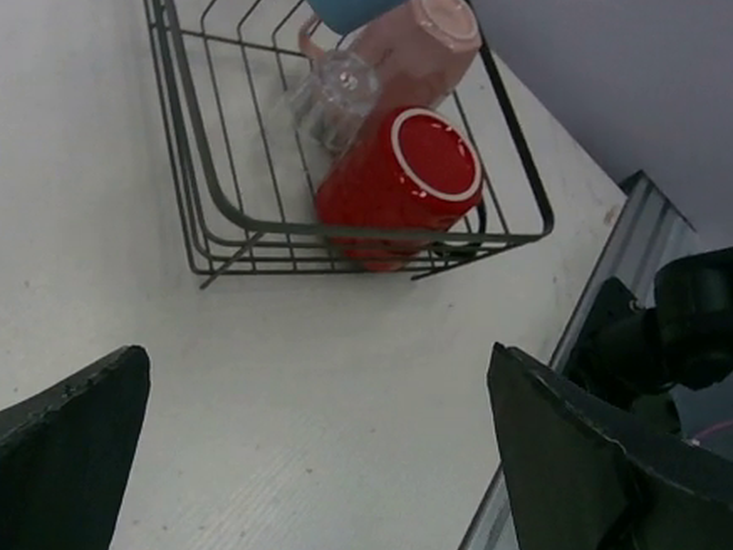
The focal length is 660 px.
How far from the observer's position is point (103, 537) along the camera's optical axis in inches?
4.79

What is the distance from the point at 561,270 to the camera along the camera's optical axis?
0.625 m

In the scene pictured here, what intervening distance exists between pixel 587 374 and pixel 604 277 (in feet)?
0.448

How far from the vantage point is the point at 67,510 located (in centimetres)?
10.5

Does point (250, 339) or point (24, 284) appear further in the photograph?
point (250, 339)

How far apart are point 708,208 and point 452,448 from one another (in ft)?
1.610

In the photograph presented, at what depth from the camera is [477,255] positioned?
47.6cm

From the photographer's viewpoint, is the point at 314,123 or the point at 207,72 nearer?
the point at 314,123

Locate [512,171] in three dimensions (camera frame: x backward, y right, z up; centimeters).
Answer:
(-65.0, 14.3, 10.2)

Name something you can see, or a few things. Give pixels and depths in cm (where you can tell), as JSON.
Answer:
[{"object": "dish rack", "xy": [304, 243]}, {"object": "red cup", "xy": [396, 185], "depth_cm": 40.4}]

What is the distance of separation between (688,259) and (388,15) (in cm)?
28.6

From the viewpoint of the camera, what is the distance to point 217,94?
1.598 feet

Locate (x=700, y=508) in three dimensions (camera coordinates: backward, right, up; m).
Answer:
(-0.068, 0.035, -0.024)

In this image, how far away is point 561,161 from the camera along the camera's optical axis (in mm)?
712

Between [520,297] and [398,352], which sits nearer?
[398,352]

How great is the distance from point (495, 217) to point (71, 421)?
20.90 inches

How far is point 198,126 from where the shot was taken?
32.5cm

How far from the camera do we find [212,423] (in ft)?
1.252
